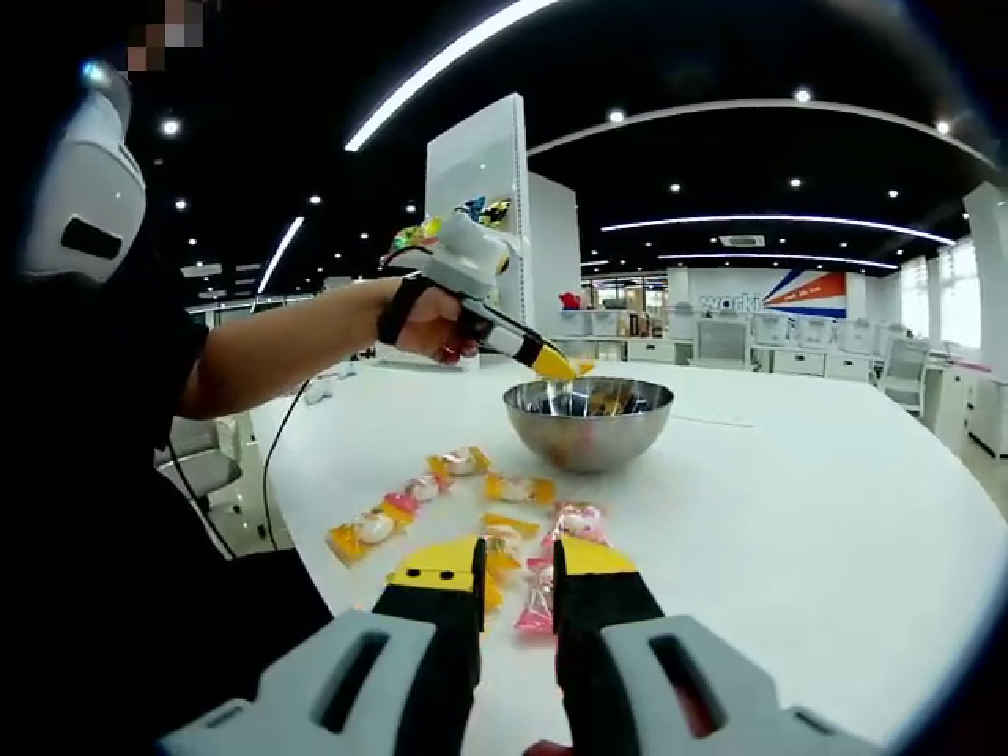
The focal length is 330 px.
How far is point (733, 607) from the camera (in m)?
0.14
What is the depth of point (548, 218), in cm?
326.6
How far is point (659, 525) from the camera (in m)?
0.26
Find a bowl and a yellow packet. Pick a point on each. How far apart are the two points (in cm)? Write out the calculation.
Bowl: at (592, 424), depth ~ 29.2 cm
Yellow packet: at (501, 489), depth ~ 31.2 cm
Offset across the image ~ 10.7 cm
Depth offset = 31.2 - 29.2 = 2.0 cm
Distance = sqrt(offset across the image**2 + depth offset**2) = sqrt(10.7**2 + 2.0**2) = 10.9 cm
